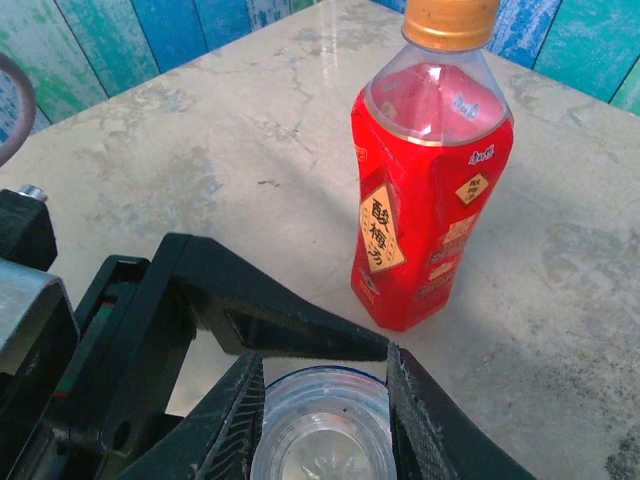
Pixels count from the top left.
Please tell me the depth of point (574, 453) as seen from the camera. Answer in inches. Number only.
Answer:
9.1
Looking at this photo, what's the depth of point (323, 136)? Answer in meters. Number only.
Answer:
0.413
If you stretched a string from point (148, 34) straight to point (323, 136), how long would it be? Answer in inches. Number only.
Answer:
12.3
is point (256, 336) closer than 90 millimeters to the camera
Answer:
No
